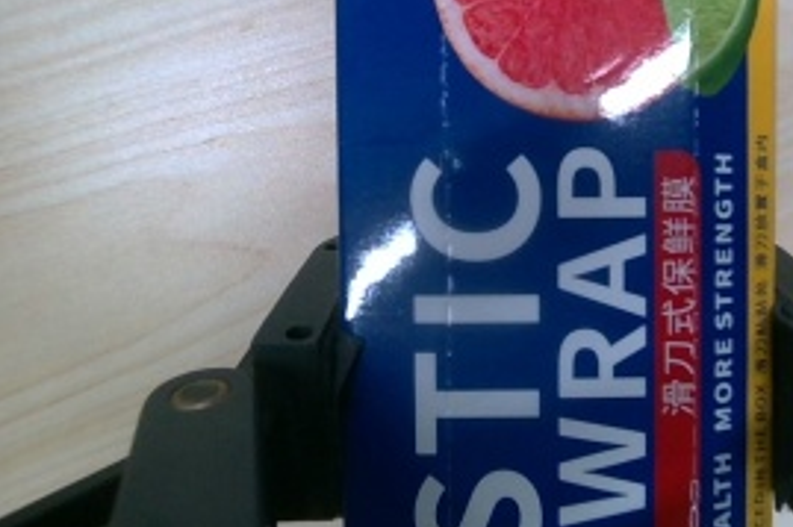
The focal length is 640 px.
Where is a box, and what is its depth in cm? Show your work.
Location: (558, 13)
Endpoints: (340, 235), (770, 235)
Apparent span = 770 - 340 = 430 px
True span ≈ 5.3 cm
Distance from the camera = focal length * true span / apparent span = 640 * 5.3 / 430 = 7.9 cm
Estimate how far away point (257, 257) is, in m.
0.153
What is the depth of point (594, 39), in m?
0.078
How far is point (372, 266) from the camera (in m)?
0.078
